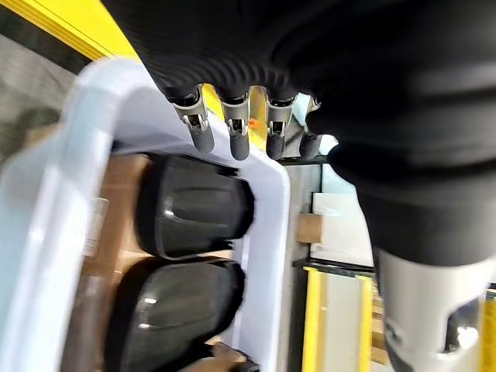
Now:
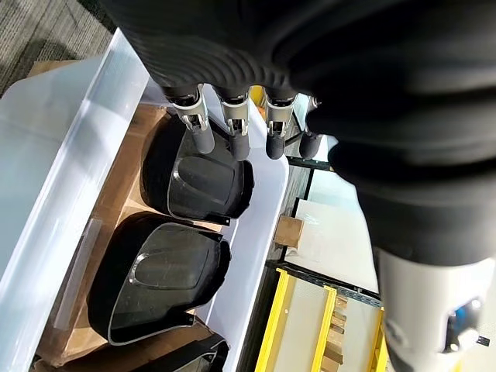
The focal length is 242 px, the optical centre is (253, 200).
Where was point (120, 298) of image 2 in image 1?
[134, 347]
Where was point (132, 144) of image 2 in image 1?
[118, 197]
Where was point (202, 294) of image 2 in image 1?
[223, 319]
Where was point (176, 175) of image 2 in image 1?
[169, 214]
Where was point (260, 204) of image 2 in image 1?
[267, 214]
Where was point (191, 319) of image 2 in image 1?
[211, 350]
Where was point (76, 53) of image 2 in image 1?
[61, 111]
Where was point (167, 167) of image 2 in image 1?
[154, 212]
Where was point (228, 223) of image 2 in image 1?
[232, 247]
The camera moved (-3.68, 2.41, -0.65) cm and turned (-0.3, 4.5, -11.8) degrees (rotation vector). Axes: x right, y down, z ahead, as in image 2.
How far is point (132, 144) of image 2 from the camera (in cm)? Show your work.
Match in image 1: (118, 197)
Lens distortion: small
Without the rotation = (118, 197) rotated by (0.3, -4.5, 11.8) degrees = (96, 165)
Shift in x = 96 - 132 = -36 px
Pixels from centre = 96 - 253 = -157 px
Depth = (focal length · move right - pixels from centre · move ahead) / shift = (242 · (-3.68) - (-157) · (-0.65)) / (-36) = (-890.56 - 102.05) / (-36) = -992.61 / (-36) = 27.6 cm
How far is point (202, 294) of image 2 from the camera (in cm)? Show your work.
Match in image 1: (223, 319)
Lens distortion: small
Without the rotation = (223, 319) rotated by (0.3, -4.5, 11.8) degrees = (180, 309)
Shift in x = 180 - 202 = -22 px
Pixels from centre = 180 - 253 = -73 px
Depth = (focal length · move right - pixels from centre · move ahead) / shift = (242 · (-3.68) - (-73) · (-0.65)) / (-22) = (-890.56 - 47.45) / (-22) = -938.01 / (-22) = 42.6 cm
